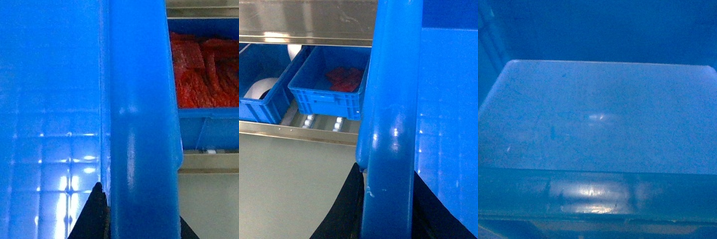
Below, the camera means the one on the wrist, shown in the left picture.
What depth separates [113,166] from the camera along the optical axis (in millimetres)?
74

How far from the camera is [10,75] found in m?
0.26

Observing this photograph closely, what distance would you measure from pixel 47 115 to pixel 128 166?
0.18m

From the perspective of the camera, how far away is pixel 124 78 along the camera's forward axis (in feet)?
0.26

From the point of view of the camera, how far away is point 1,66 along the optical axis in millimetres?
259

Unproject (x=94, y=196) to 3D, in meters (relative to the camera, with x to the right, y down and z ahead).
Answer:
(-0.007, 0.023, 0.089)

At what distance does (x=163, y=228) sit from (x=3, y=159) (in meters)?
0.19

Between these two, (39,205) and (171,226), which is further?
(39,205)

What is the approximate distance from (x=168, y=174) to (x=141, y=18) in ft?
0.15

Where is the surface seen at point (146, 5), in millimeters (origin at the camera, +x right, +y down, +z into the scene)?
(8, -33, 89)

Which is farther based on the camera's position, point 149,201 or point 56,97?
point 56,97

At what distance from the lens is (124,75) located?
0.08 metres

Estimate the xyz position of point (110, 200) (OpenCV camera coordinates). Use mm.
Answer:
(-2, 19, 72)

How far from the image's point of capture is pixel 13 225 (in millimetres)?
214

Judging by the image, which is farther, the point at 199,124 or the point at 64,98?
the point at 199,124

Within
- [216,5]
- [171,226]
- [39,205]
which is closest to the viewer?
[171,226]

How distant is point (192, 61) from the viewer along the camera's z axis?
934 millimetres

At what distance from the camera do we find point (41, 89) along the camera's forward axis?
0.834 ft

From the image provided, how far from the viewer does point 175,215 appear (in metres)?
0.07

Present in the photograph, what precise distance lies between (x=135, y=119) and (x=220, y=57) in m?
0.96

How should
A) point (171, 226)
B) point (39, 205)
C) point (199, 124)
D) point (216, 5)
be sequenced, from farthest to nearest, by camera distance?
point (199, 124) > point (216, 5) > point (39, 205) > point (171, 226)

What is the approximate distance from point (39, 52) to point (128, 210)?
0.735ft
